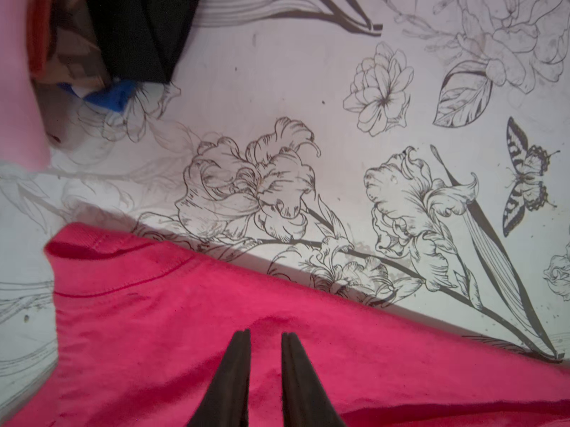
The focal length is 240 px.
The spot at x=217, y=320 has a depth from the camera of 0.158 metres.
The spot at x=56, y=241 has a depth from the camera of 0.121 metres.
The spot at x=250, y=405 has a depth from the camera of 0.170 metres.
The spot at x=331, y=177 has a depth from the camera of 0.179 metres.
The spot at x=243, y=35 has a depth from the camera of 0.154 metres.
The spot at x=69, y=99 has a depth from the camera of 0.130 metres.
